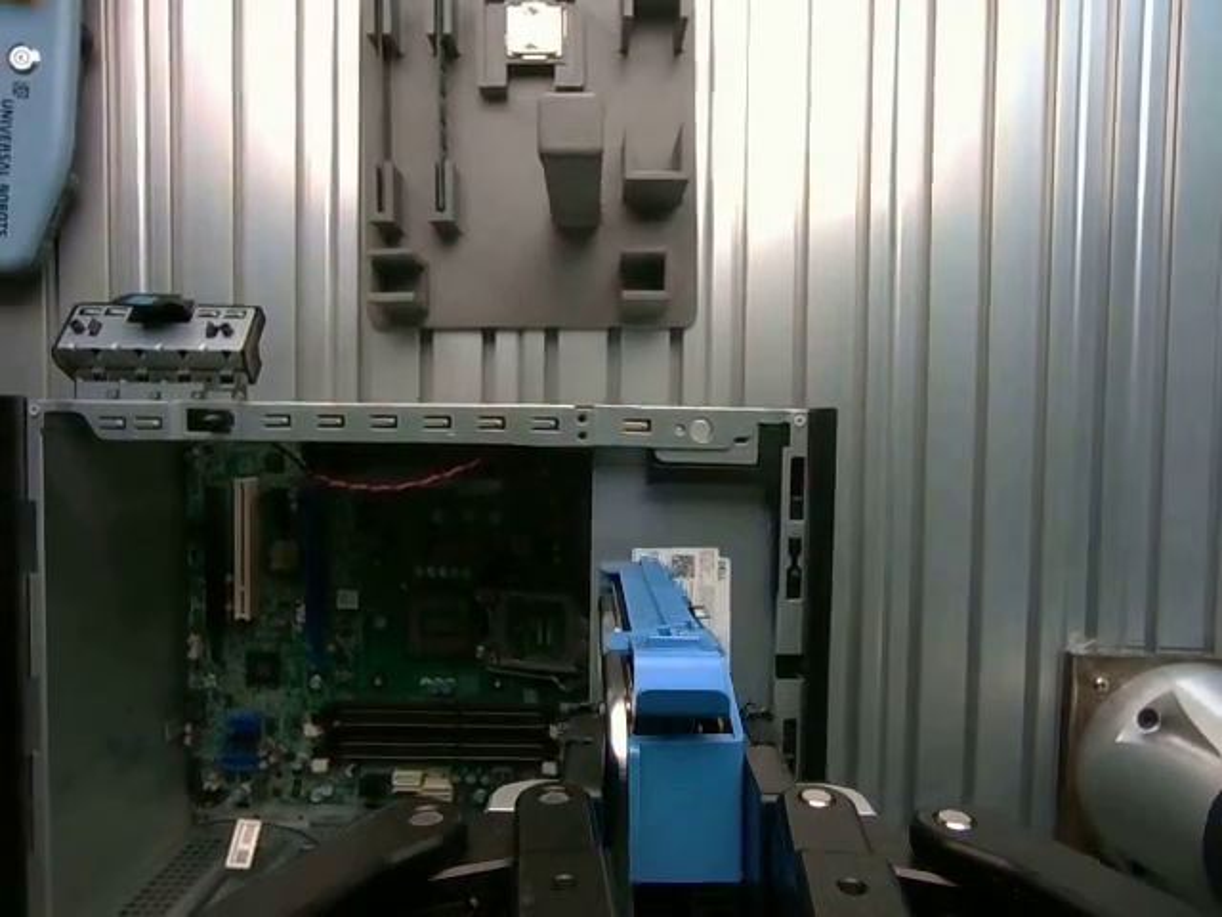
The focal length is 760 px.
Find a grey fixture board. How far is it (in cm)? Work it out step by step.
Location: (510, 163)
Endpoints: (365, 166), (694, 166)
Span in pixels = 694 - 365 = 329 px
Physical span ≈ 19.9 cm
Depth = focal length * physical span / span in pixels = 760 * 19.9 / 329 = 46.0 cm
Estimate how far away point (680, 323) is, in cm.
47.5
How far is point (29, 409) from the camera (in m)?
0.311
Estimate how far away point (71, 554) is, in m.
0.343
